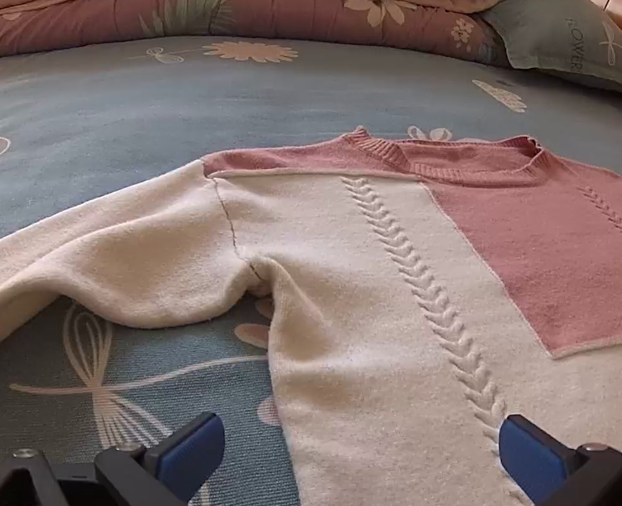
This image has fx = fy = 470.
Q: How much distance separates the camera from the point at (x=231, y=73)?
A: 58.1 cm.
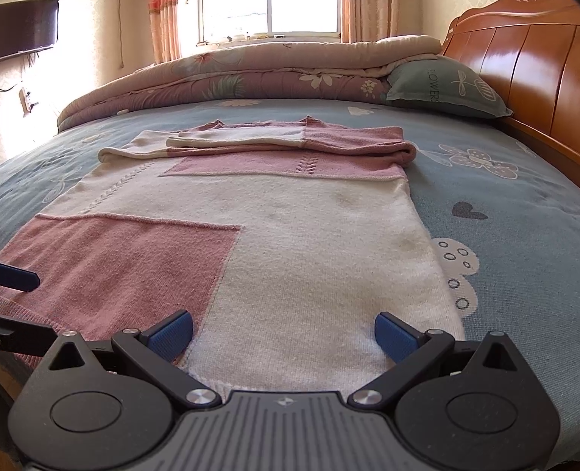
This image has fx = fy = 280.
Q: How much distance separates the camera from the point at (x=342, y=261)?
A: 18.4 cm.
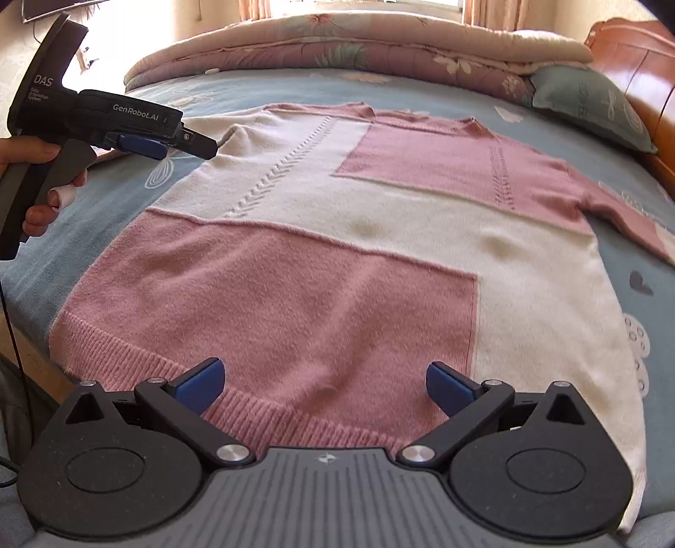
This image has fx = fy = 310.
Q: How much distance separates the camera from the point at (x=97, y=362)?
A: 15.8 cm.
